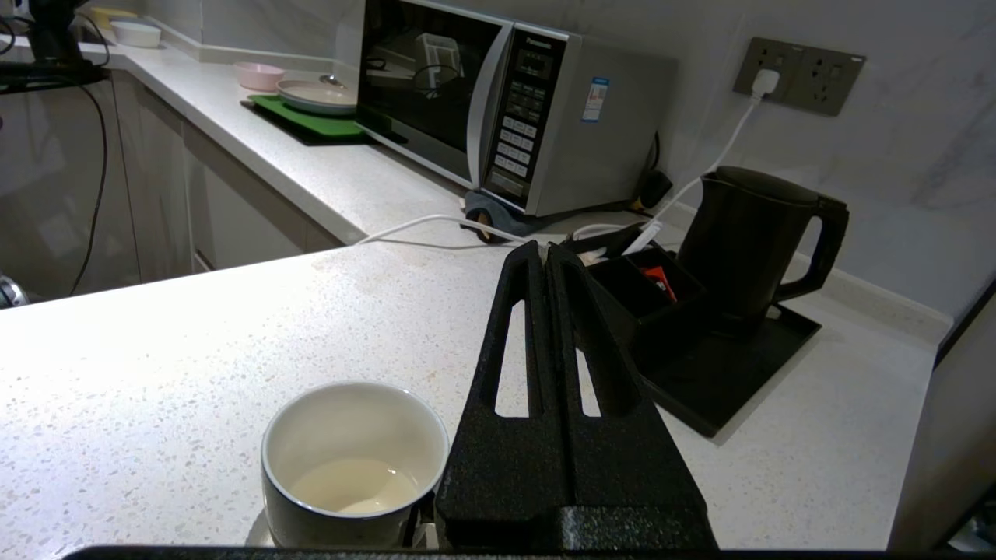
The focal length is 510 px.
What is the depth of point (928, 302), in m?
0.774
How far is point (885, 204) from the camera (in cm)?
77.5
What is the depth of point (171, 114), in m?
1.190
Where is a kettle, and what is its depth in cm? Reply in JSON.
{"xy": [755, 215], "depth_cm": 57.1}
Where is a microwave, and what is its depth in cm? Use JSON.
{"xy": [517, 103], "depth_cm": 72.9}
